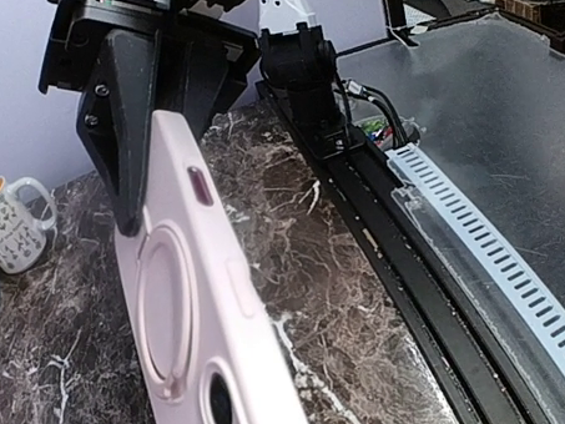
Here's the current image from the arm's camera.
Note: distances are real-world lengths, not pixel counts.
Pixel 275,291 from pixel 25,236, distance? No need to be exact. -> 37cm.
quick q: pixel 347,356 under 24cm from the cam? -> Nope.
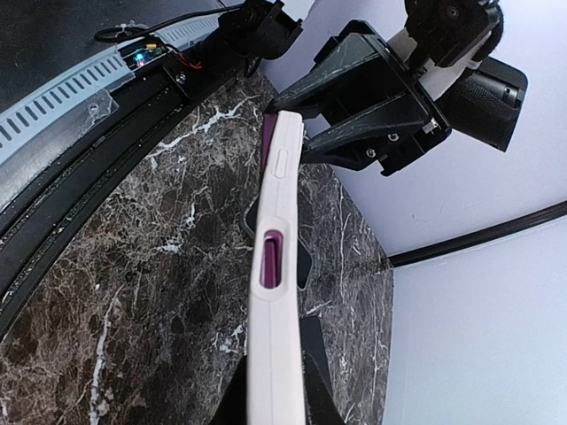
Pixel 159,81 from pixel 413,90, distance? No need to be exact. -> 31cm.
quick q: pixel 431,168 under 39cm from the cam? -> Nope.
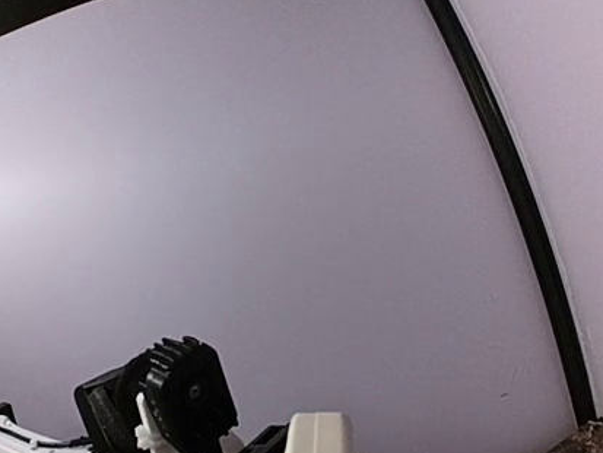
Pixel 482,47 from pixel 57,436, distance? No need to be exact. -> 89cm.
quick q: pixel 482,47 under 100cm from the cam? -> Yep.
